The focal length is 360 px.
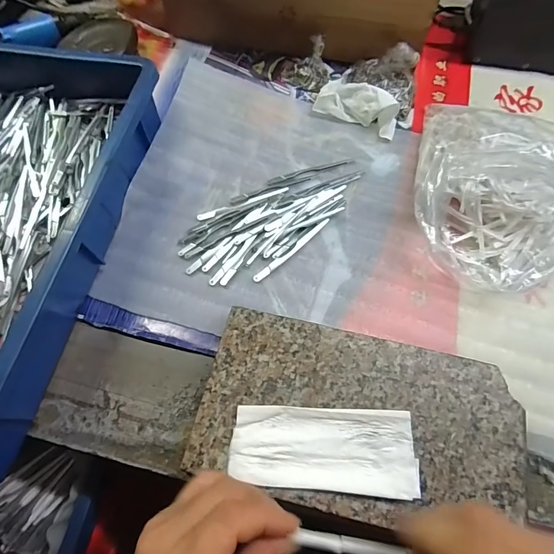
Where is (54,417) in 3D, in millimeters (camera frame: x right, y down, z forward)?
(-195, 123, 312)

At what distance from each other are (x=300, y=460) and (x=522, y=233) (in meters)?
0.29

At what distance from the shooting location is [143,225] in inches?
15.16

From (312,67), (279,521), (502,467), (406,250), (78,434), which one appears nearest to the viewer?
(279,521)

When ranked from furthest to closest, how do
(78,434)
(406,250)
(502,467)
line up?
(406,250), (78,434), (502,467)

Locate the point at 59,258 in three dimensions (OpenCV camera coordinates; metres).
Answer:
(-0.175, -0.015, 0.287)

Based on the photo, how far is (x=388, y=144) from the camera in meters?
0.42

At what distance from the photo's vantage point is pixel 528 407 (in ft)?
0.99

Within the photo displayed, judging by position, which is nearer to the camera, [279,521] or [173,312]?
[279,521]

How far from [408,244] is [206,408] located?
25.1 cm

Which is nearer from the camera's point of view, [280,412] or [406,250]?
[280,412]

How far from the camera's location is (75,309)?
1.111ft

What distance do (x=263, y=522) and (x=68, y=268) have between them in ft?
0.80

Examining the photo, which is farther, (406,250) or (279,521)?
(406,250)

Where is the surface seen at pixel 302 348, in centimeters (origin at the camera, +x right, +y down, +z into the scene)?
(2.1, 6.0, 29.8)

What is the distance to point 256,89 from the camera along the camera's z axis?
0.44 meters

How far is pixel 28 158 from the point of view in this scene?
391 millimetres

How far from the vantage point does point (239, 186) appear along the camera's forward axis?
1.331 ft

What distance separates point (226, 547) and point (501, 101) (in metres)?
0.54

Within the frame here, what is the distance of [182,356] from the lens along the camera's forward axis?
1.080 feet

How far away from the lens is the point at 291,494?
25.6 centimetres

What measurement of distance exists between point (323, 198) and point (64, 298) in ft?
0.88

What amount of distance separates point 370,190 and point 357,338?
18.1 centimetres
